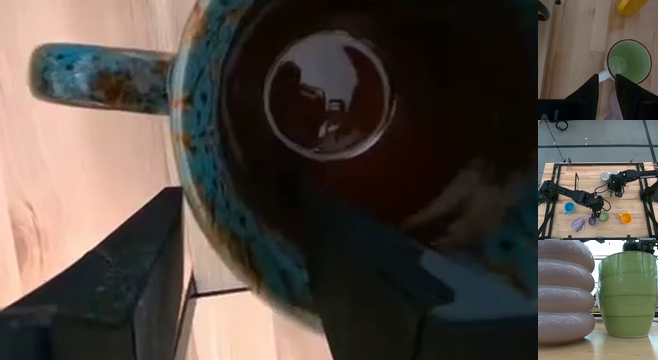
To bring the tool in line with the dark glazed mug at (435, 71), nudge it right.
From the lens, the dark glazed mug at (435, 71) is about 6.4 inches away.
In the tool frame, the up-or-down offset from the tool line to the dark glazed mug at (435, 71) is 0.5 inches up.
